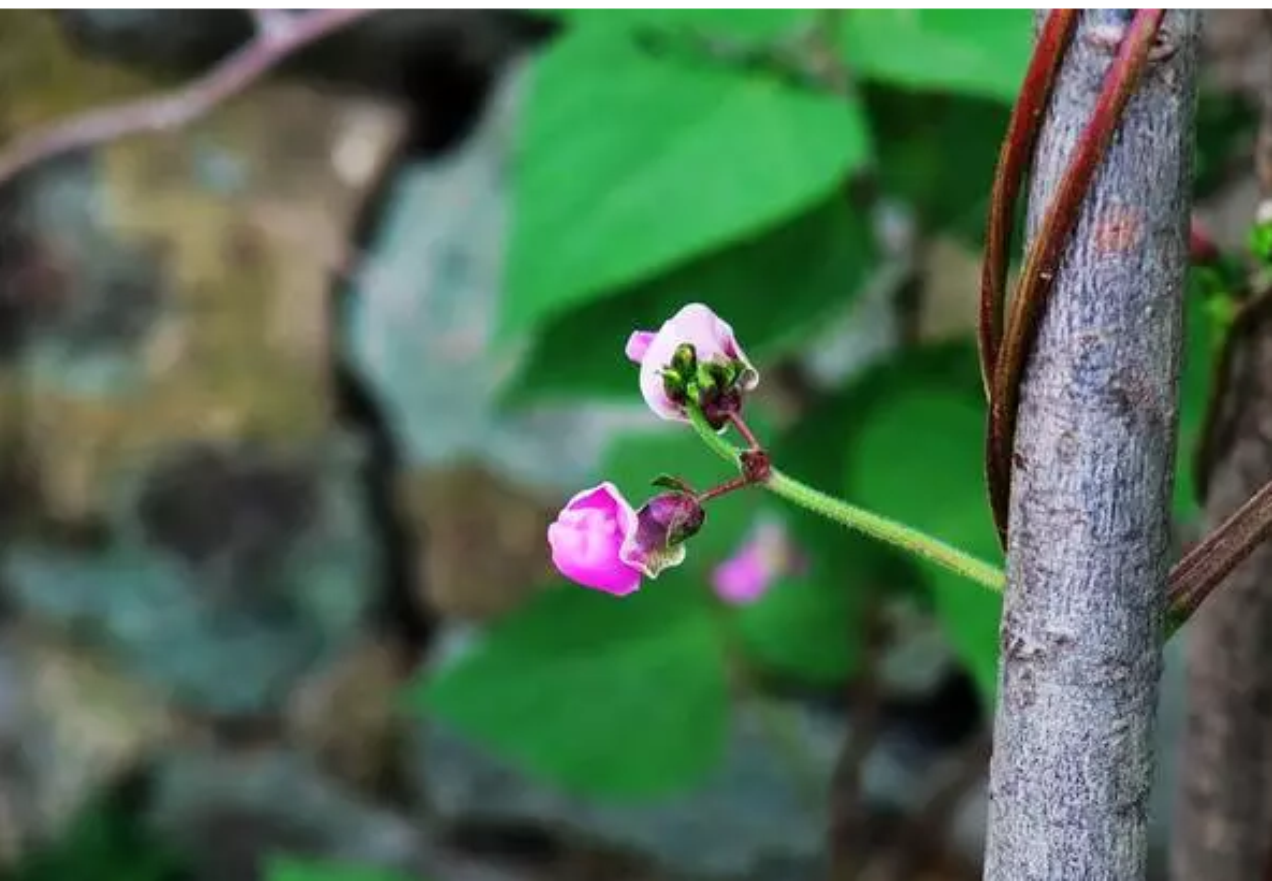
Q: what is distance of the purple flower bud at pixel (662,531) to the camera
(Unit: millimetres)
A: That's 285 millimetres.
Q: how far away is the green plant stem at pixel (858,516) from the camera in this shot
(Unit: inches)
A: Maybe 10.9 inches.
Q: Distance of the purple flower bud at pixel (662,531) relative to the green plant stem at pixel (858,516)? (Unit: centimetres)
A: About 2.2 centimetres apart.
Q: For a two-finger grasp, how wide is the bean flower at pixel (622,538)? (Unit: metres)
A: 0.012 metres or so.
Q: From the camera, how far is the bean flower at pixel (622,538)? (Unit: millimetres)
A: 283 millimetres or so.
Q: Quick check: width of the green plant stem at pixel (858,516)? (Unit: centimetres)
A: It measures about 0.2 centimetres.
